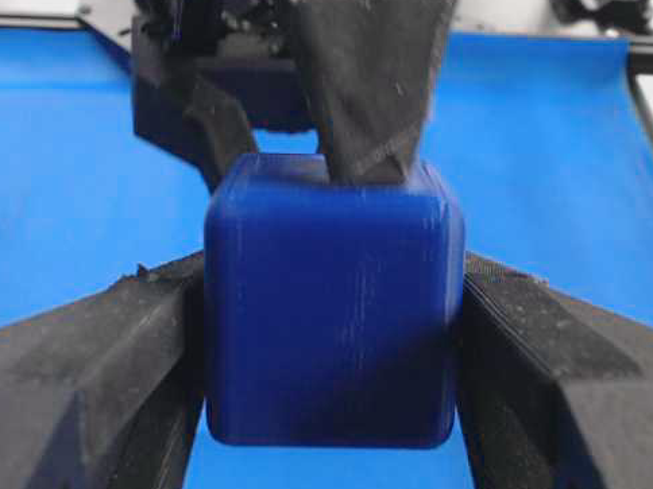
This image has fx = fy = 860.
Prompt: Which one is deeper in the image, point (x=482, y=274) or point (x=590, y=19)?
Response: Point (x=590, y=19)

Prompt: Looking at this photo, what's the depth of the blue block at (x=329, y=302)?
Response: 127 millimetres

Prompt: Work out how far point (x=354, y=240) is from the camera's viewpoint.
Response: 124 millimetres

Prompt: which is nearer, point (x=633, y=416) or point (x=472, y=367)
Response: Point (x=633, y=416)

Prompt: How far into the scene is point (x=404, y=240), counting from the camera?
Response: 124 millimetres

